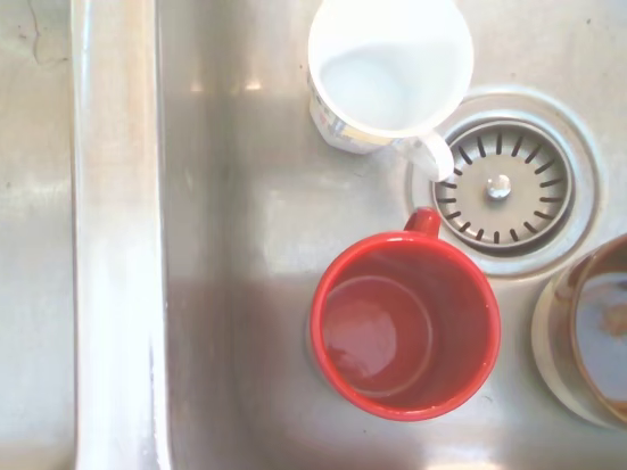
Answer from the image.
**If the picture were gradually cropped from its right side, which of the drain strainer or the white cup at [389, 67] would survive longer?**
the white cup

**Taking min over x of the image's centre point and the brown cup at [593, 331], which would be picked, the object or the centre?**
the centre

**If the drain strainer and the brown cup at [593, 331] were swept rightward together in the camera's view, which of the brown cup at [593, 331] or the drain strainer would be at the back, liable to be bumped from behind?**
the drain strainer

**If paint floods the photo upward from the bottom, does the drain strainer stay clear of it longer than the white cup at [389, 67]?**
no

